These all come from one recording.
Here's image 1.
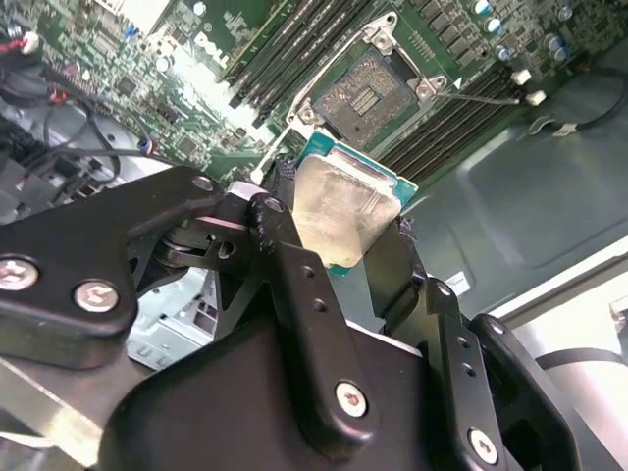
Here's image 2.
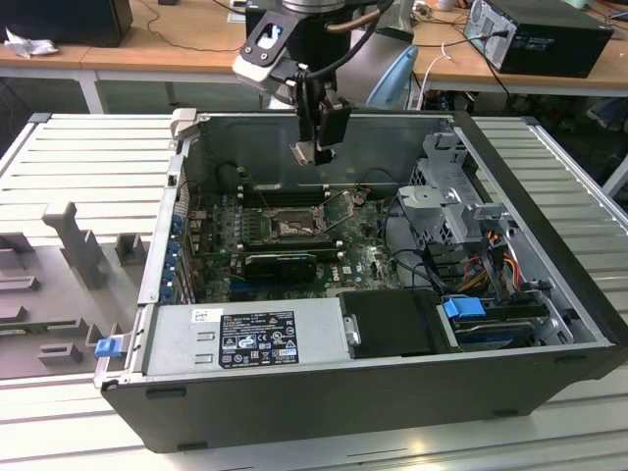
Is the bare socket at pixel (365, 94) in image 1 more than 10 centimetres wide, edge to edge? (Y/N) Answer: N
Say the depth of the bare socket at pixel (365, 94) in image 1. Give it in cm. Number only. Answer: 27.7
